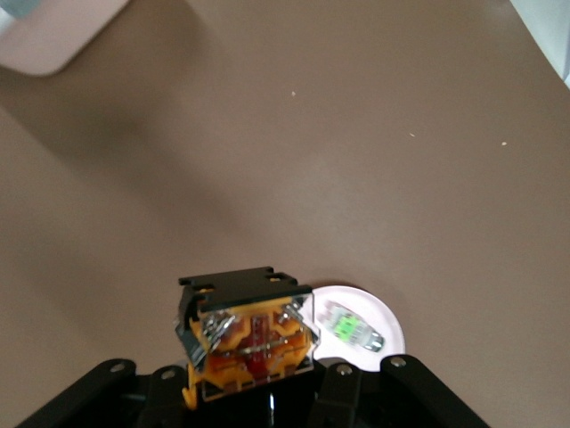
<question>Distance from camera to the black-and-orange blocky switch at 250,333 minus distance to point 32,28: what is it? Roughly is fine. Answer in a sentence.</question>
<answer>That's about -23 cm.</answer>
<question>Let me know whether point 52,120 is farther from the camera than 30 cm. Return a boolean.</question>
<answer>True</answer>
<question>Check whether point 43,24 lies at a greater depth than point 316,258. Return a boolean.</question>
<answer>False</answer>
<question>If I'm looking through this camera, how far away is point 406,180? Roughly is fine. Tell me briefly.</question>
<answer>46 cm.</answer>
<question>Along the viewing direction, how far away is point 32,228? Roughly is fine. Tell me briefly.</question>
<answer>Looks like 44 cm.</answer>
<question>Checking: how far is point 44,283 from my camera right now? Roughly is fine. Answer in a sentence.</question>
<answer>It's 45 cm away.</answer>
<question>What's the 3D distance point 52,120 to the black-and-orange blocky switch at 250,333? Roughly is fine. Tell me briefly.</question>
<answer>roughly 47 cm</answer>
